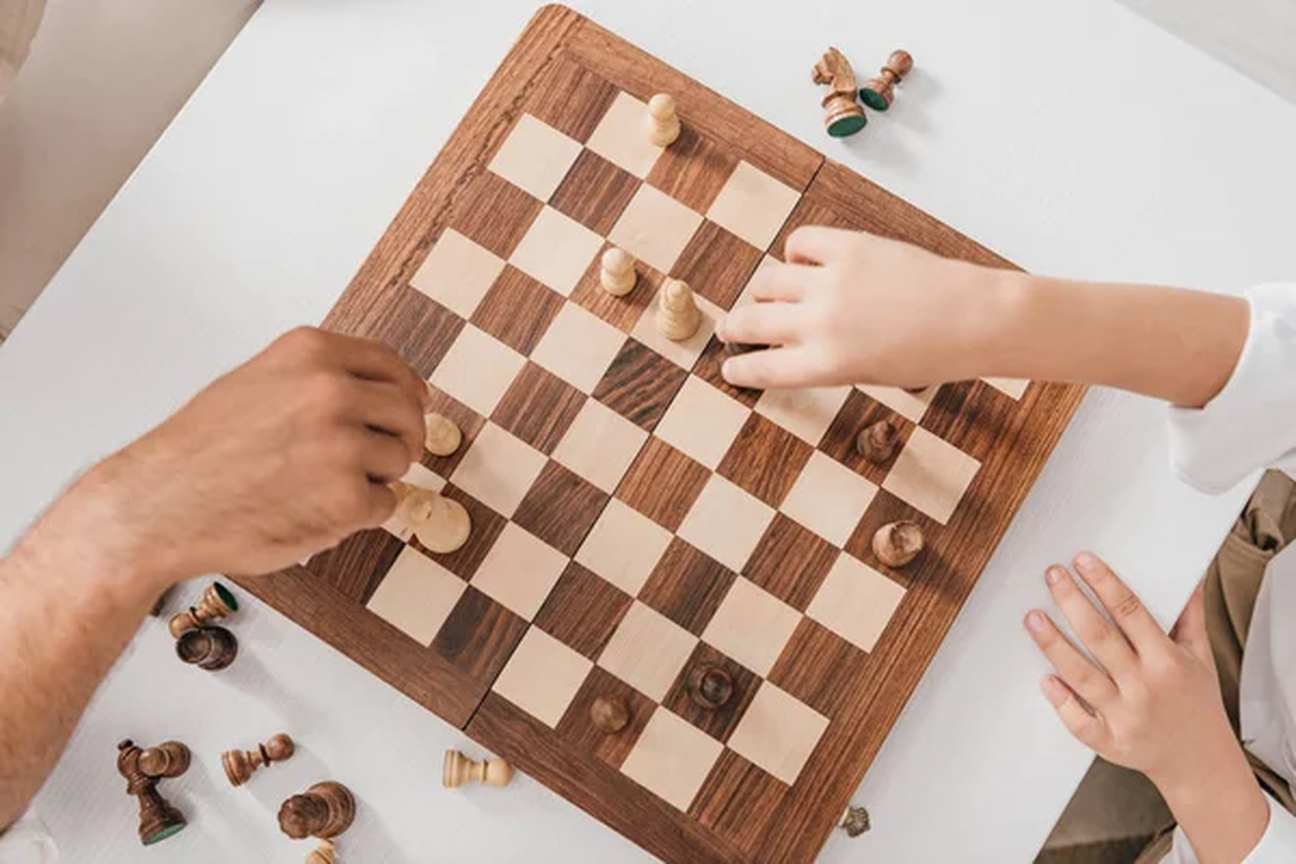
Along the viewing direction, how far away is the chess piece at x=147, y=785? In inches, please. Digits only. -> 33.0
